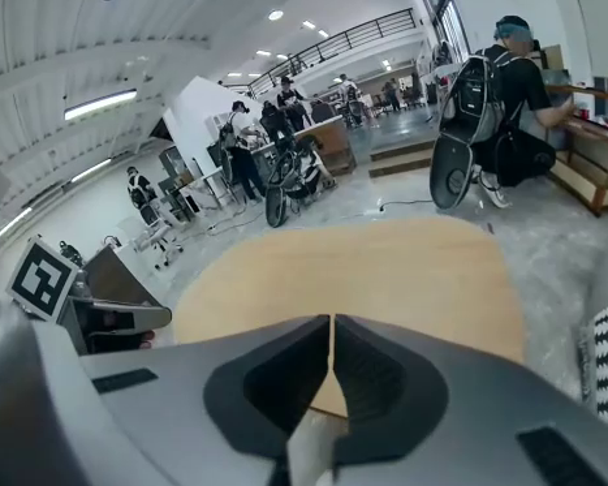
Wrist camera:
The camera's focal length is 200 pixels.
How much extra distance from the camera does the backpack @ (471, 100) have compared with the point at (464, 293)? In m, please. Number only.
0.340
depth from camera for the point at (471, 257)
In m, please. Number only.
0.314
How far into the scene is the point at (444, 180), counting from the camera? In m, please. Number only.
0.985
Depth estimate for the point at (288, 216), please. In m, please. Number only.
2.115
camera to the point at (258, 228) longer than camera to the point at (443, 289)?
Yes.
